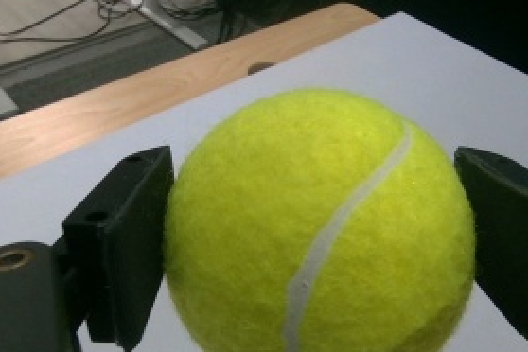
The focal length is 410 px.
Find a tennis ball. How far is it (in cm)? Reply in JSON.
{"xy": [320, 250], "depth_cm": 7.3}
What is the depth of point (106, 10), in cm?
197.5
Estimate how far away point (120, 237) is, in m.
0.076
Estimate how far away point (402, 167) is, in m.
0.079
